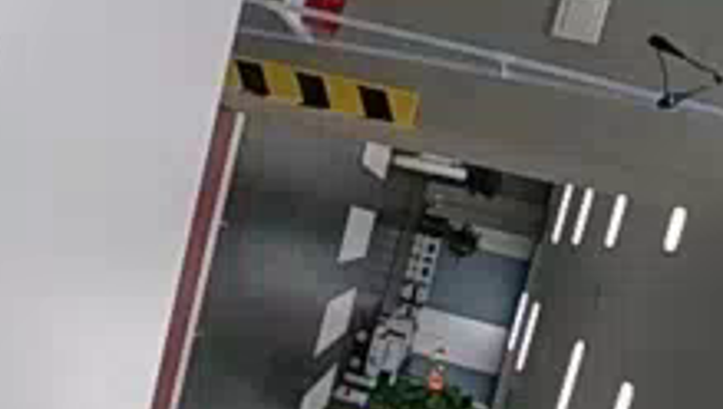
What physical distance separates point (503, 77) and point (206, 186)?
4.676 ft

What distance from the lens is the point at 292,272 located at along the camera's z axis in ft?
15.993

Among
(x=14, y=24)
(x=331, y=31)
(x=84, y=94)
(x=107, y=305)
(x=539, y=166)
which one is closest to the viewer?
(x=14, y=24)

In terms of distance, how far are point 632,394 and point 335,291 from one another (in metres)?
2.693

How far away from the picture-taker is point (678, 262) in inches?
228.94

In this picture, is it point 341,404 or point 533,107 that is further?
point 341,404

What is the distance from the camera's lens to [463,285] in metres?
14.112

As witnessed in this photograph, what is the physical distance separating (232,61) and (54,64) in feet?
6.043

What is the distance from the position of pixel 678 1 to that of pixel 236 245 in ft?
7.361

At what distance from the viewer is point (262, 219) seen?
152.47 inches

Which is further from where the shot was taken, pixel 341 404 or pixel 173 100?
pixel 341 404

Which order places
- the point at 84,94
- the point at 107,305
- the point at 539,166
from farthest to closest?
the point at 539,166 → the point at 107,305 → the point at 84,94

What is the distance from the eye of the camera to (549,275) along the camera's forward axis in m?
11.825

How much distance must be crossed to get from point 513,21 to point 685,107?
0.511m

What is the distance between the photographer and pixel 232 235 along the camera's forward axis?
3471 millimetres

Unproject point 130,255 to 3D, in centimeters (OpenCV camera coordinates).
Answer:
(-15.0, 3.3, 44.9)

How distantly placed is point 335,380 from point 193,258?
227.99 inches

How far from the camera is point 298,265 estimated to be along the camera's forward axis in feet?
16.638

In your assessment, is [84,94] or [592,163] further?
[592,163]

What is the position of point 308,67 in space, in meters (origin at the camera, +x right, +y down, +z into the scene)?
(-0.158, -0.390, 2.089)

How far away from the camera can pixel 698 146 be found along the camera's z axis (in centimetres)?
195.2

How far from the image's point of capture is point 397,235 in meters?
11.132

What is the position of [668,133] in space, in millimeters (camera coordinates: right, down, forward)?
(782, -177, 1963)
